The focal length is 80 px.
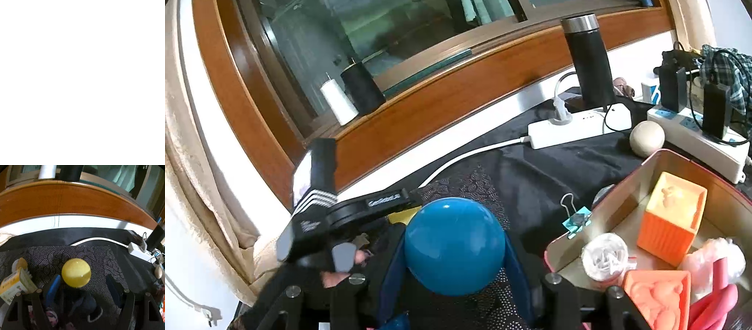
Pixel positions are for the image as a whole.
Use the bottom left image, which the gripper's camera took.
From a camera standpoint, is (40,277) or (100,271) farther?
(100,271)

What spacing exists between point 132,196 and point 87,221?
43.2cm

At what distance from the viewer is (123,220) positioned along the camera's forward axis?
358 mm

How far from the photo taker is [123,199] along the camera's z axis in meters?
0.25

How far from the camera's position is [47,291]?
2.70 inches

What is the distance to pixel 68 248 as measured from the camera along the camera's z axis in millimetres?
206

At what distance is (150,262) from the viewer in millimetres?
262

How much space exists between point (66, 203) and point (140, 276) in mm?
333

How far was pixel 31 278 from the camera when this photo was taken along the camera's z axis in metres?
0.13

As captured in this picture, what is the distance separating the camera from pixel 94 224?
0.31 m

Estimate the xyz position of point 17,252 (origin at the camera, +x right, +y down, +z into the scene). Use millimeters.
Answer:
(-173, 9, 156)

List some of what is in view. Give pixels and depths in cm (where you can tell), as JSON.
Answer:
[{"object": "yellow ball", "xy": [76, 272], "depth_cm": 11.7}, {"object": "yellow-and-white box", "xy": [14, 285]}, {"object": "dotted black cloth", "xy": [82, 254], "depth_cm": 20.5}]

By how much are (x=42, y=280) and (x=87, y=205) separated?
0.25m

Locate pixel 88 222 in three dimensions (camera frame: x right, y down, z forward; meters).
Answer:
(0.023, -0.097, 0.298)

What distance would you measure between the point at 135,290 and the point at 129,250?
15.7cm

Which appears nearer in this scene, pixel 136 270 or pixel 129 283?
pixel 129 283

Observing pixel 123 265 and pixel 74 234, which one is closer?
pixel 123 265

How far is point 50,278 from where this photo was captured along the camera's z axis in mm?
141
